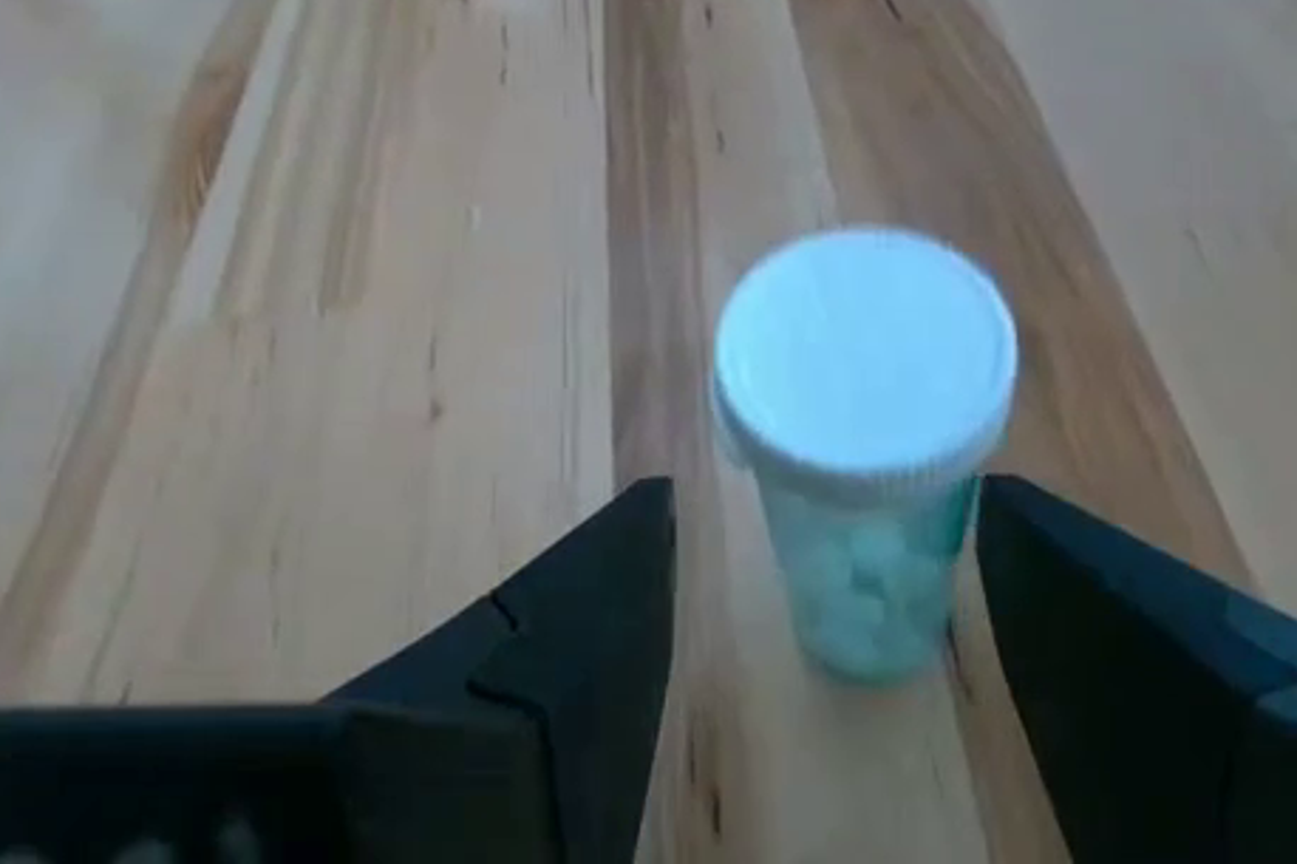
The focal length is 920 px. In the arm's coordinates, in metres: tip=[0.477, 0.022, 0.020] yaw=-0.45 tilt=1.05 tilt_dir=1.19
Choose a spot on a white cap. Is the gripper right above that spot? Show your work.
White cap: at (865, 457)
Where the gripper would land: (842, 513)
Offset right in the picture ≈ 0.003 m
Offset up in the picture ≈ -0.015 m (as if seen from straight overhead; perspective puts the point's pixel above the landing spot)
Picture right, in the arm's axes = (cos(yaw), sin(yaw)) = (cos(-0.45), sin(-0.45)) = (0.900, -0.435)
Picture up, in the arm's axes = (-sin(yaw), cos(yaw)) = (0.435, 0.900)
Move = offset right × picture right + offset up × picture up = 0.003 × (0.900, -0.435) + (-0.015) × (0.435, 0.900) = (-0.004, -0.015) m
New position = tip + move = (0.477, 0.022) + (-0.004, -0.015) = (0.473, 0.007) m
Distance to move = √((-0.004)² + (-0.015)²) = 0.016 m
Lined up (within 0.02 m)? 0.016 < 0.02, so yes
